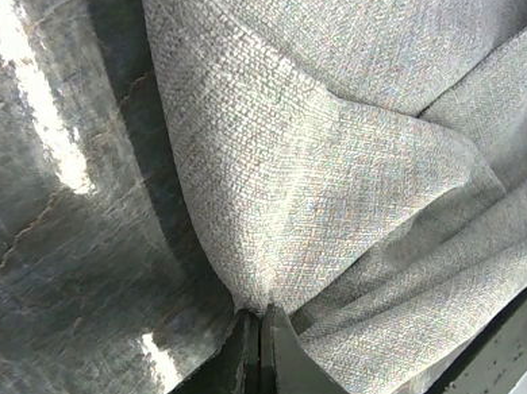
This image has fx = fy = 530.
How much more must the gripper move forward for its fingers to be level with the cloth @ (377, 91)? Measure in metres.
approximately 0.051 metres

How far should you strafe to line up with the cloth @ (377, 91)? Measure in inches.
right by 1.3 inches

